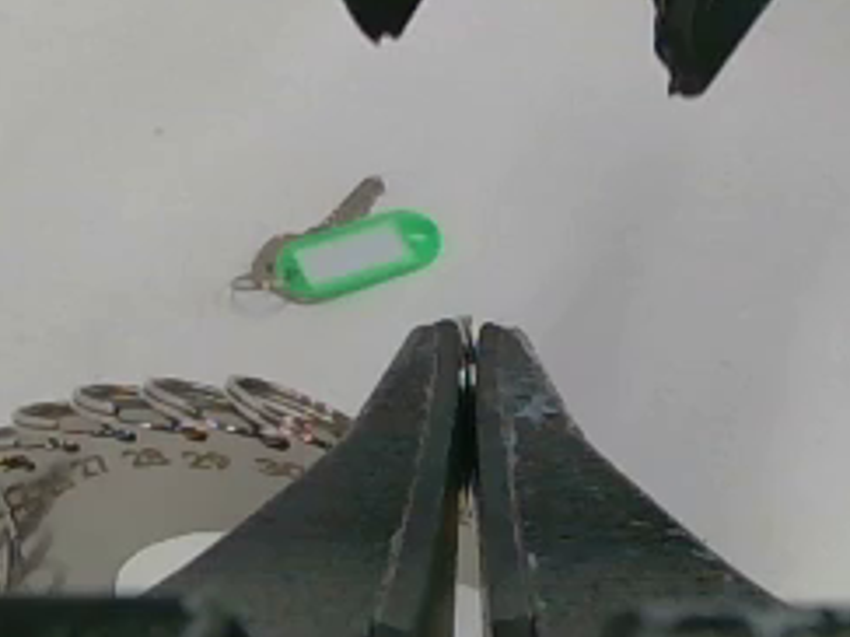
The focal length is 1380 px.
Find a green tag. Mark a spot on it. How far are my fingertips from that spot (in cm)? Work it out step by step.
Where the fingertips would meet: at (464, 358), depth ≈ 14.9 cm
Green tag: at (390, 246), depth ≈ 38.8 cm
Ahead = object depth - fingertip depth = 38.8 - 14.9 = 23.9 cm
Right of the fingertips ≈ -2.4 cm
Down from the fingertips ≈ -0.4 cm
Distance = sqrt(ahead^2 + right^2 + down^2) = sqrt(23.9^2 + (-2.4)^2 + (-0.4)^2) = 24.0 cm
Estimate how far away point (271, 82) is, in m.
0.45
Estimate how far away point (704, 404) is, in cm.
35.5
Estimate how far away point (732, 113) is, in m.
0.44
